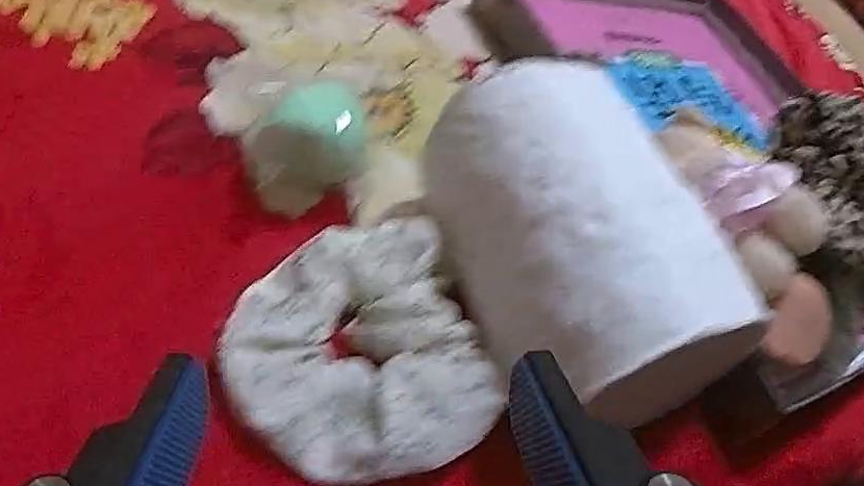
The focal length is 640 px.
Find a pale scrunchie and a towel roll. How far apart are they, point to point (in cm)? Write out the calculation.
Pale scrunchie: pixel (361, 378), depth ~ 19.9 cm
Towel roll: pixel (580, 222), depth ~ 18.8 cm
Offset in the image plane ~ 8.4 cm
Depth offset = 19.9 - 18.8 = 1.1 cm
Total distance = sqrt(offset in the image plane**2 + depth offset**2) = sqrt(8.4**2 + 1.1**2) = 8.5 cm
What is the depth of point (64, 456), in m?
0.174
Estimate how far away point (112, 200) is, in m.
0.239
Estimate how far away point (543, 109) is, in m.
0.217
